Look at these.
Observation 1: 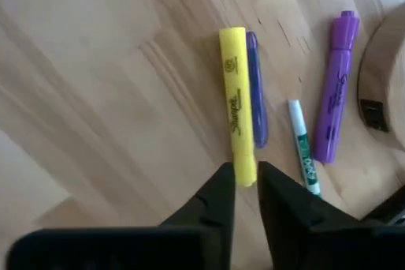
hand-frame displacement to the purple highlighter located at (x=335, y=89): right: 8.0cm, up: 1.3cm, forward: 10.9cm
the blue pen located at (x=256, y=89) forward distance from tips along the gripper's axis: 9.9cm
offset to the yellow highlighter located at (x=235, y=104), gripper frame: left: 0.3cm, up: 0.5cm, forward: 8.7cm
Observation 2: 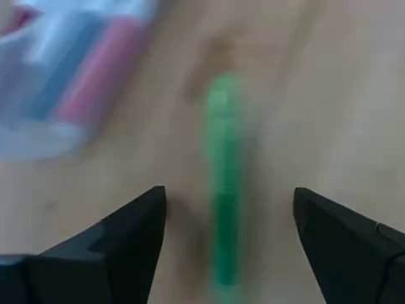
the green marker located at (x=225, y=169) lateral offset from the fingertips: left: 0.4cm
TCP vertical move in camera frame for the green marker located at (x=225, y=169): up
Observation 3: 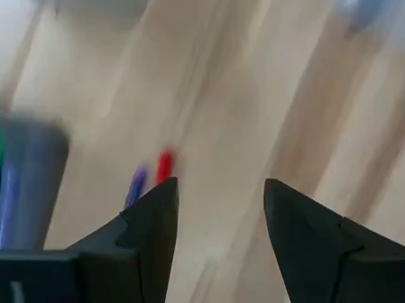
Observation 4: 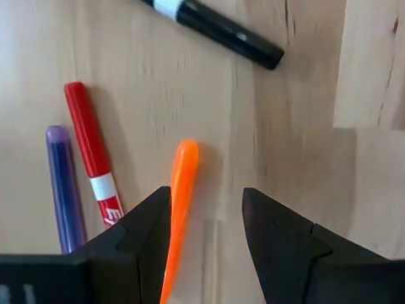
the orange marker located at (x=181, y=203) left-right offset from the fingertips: left: 1.3cm
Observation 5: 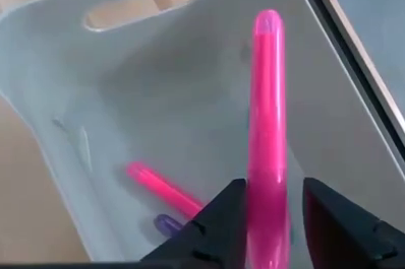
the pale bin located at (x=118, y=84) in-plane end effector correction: left: 8.9cm, up: 1.4cm
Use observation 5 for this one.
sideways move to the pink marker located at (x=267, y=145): left: 0.4cm
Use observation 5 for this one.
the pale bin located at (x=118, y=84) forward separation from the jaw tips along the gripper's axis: 10.2cm
